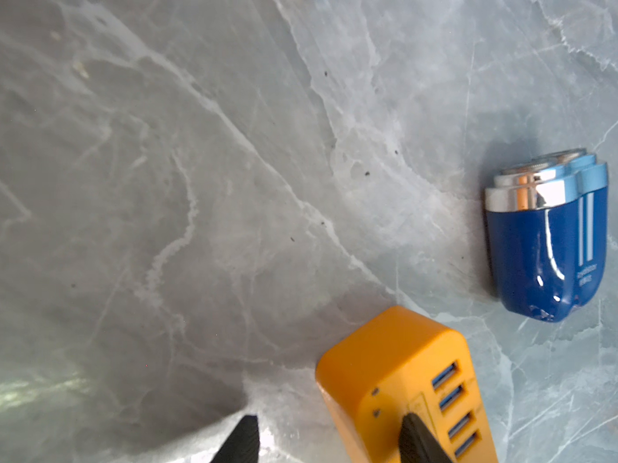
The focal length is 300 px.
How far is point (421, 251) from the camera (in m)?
0.133
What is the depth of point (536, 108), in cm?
15.6
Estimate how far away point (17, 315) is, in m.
0.077
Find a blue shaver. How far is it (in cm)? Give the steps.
Pixel: (546, 198)
Endpoints: (488, 235), (606, 235)
Size in the image = 606 - 488 = 118 px
True size: about 5.1 cm
Distance = focal length * true size / size in the image = 300 * 5.1 / 118 = 13.0 cm
